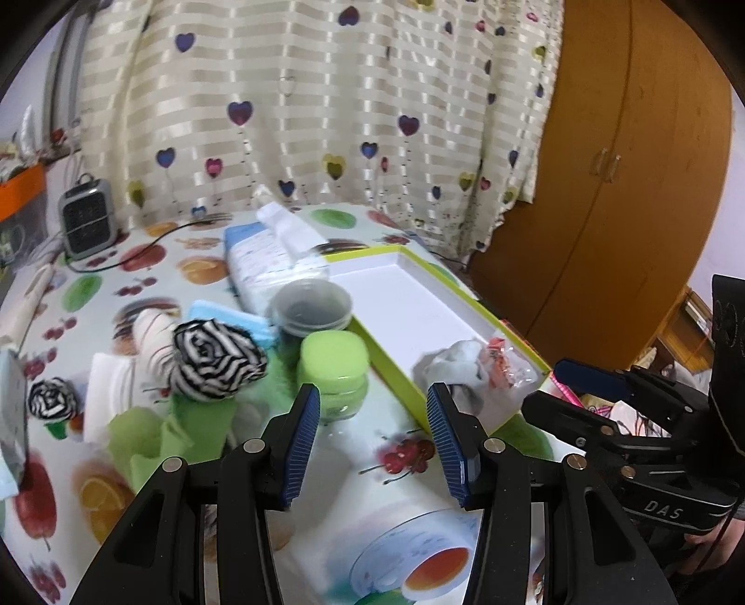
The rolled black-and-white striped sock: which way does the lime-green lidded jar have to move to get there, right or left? left
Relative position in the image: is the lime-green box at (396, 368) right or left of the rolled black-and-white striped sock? right
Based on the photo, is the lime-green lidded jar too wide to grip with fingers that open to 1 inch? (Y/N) Y
